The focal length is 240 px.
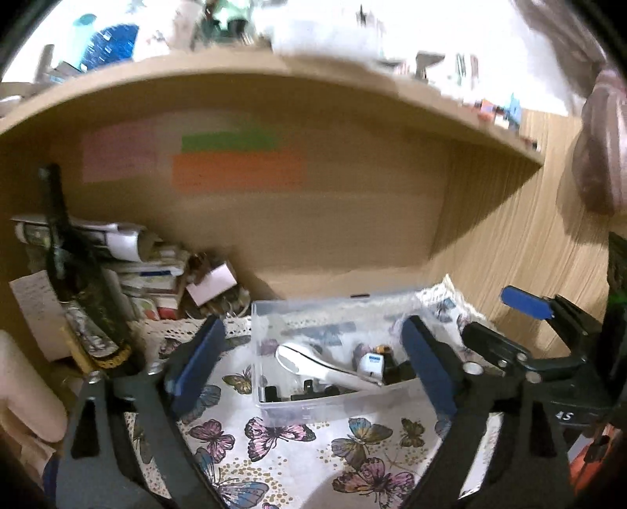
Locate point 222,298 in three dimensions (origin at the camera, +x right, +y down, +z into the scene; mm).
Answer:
(-134, 65, 328)

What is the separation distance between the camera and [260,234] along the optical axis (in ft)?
1.236

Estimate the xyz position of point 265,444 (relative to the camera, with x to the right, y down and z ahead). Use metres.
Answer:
(-0.053, 0.204, 0.195)

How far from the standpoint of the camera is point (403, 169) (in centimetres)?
40.0

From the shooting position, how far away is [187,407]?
0.063 meters

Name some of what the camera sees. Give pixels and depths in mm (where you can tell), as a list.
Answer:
- blue label (372,362): 275 mm
- wooden shelf alcove (353,219): 420 mm
- clear plastic bin (333,405)
- butterfly cloth (298,443): 203 mm

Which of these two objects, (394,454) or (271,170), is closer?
(394,454)

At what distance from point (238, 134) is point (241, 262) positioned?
20.3cm

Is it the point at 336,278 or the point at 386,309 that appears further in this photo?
the point at 336,278

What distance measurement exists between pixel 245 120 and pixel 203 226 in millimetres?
170

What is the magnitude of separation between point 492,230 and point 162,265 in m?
0.511

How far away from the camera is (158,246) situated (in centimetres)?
30.1

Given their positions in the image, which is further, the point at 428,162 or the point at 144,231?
the point at 428,162

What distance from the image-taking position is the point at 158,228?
12.35 inches

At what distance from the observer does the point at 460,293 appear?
408 mm

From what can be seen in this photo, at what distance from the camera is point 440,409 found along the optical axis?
2.42 inches

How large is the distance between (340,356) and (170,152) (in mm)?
381

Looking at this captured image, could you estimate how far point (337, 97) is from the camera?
0.580 feet
